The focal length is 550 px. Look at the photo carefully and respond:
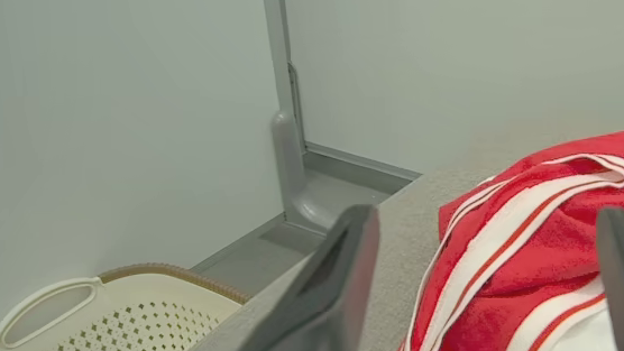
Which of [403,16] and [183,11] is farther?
[403,16]

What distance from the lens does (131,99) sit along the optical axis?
691 mm

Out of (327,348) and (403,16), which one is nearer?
(327,348)

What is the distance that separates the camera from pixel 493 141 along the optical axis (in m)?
0.509

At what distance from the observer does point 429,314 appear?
0.256m

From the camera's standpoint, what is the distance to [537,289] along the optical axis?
0.241m

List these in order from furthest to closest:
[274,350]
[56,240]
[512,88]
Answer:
1. [512,88]
2. [56,240]
3. [274,350]

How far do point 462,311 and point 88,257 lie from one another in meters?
0.557

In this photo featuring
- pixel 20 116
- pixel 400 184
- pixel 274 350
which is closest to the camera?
pixel 274 350

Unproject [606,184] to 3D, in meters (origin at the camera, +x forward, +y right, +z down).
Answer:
(0.248, 0.145, 0.004)

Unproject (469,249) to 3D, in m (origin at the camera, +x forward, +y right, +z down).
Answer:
(0.261, 0.076, 0.036)

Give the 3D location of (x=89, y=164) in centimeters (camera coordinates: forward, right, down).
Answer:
(67.6, -23.0, -1.2)

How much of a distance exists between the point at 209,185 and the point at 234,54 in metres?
0.178

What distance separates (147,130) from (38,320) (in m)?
0.234

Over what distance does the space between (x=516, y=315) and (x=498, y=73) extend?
68.3 cm

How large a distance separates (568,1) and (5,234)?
0.725 metres

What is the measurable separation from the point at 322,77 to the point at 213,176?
1.239 ft

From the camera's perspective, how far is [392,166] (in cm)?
107.4

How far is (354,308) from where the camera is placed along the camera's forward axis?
0.290 feet

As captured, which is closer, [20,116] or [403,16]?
[20,116]

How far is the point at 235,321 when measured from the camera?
356 mm

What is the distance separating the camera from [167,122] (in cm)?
73.4

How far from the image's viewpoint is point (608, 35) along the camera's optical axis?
0.701m
